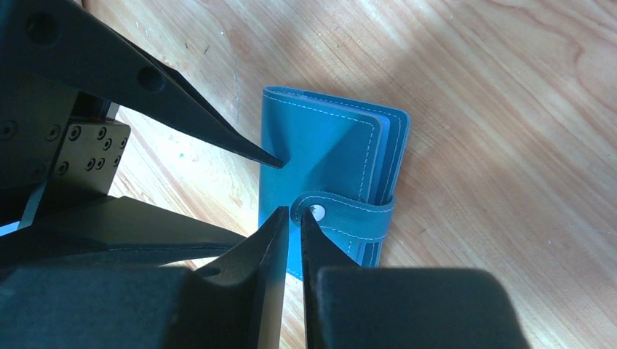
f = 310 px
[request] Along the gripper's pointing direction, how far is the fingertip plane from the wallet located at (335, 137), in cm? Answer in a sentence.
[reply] Along where the gripper points, the separation between its tips and the wallet located at (335, 137) is 2.4 cm.
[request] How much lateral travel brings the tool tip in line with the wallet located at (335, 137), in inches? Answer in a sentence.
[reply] The left-right offset of the wallet located at (335, 137) with respect to the end effector is 0.8 in to the right.
